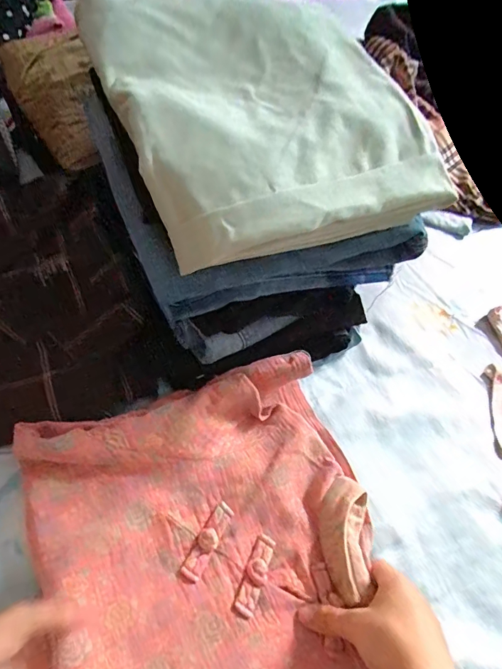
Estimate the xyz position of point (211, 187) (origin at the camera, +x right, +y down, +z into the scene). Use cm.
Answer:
(-2.6, -9.4, 26.0)

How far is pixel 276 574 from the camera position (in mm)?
342

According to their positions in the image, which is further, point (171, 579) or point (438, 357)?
point (438, 357)

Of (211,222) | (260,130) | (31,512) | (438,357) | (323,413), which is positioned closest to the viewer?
(211,222)

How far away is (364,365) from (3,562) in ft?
1.329

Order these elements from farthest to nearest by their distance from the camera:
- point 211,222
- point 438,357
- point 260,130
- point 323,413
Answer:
point 438,357 → point 323,413 → point 260,130 → point 211,222

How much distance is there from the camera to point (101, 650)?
28.0 centimetres

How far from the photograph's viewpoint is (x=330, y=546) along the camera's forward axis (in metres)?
0.351

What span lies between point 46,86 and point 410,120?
0.425 m

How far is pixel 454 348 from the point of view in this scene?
525 mm

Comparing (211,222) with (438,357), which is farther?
(438,357)

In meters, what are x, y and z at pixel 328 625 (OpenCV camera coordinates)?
(0.059, 0.225, 0.311)

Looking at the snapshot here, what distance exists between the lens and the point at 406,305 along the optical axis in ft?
1.777

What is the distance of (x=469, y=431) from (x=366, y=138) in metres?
0.339

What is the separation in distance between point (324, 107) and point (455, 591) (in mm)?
430

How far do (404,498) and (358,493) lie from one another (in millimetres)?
68

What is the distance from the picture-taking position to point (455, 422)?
0.471 metres

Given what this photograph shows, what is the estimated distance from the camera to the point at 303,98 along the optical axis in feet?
1.015

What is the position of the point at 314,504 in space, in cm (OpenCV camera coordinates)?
(5.8, 15.7, 37.4)

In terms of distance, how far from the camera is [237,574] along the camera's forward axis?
13.04 inches

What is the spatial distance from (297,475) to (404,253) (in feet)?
0.718

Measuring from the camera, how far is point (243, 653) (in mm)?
303

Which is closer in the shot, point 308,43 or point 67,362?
point 308,43
